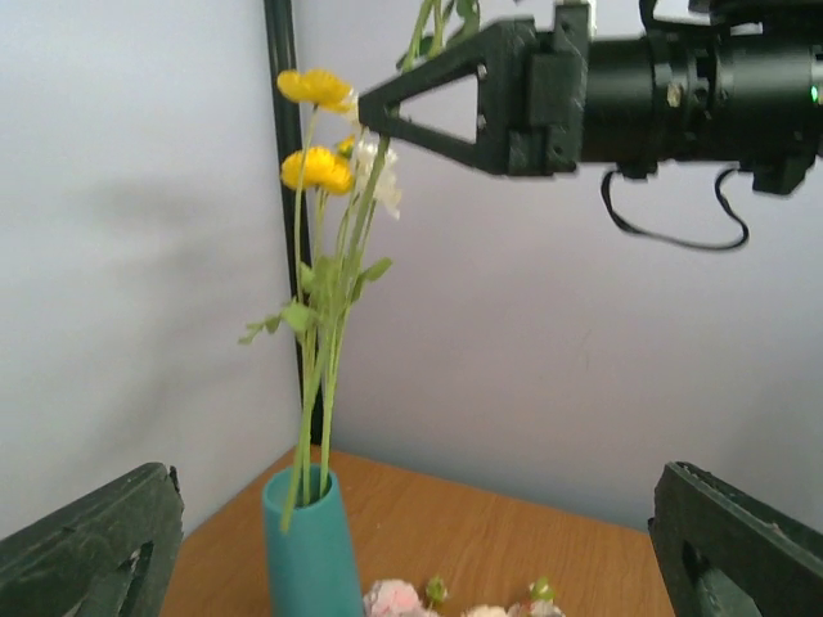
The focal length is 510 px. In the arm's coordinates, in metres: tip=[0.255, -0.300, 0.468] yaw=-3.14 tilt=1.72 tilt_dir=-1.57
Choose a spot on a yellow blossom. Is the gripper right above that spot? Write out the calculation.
Yellow blossom: at (327, 172)
Spot straight below the gripper: below the picture
Gap right in the picture ≈ -0.082 m
Gap up in the picture ≈ 0.419 m
Picture right, in the arm's axes = (cos(yaw), sin(yaw)) = (cos(-3.14), sin(-3.14)) = (-1.000, -0.002)
Picture up, in the arm's axes = (-sin(yaw), cos(yaw)) = (0.002, -1.000)
Move = gap right × picture right + gap up × picture up = -0.082 × (-1.000, -0.002) + 0.419 × (0.002, -1.000) = (0.083, -0.419) m
Target = tip + move = (0.255, -0.300) + (0.083, -0.419) = (0.338, -0.719) m
Distance to move = √(0.083² + (-0.419)²) = 0.427 m
Lined up (within 0.02 m)? 0.427 ≥ 0.02, so no
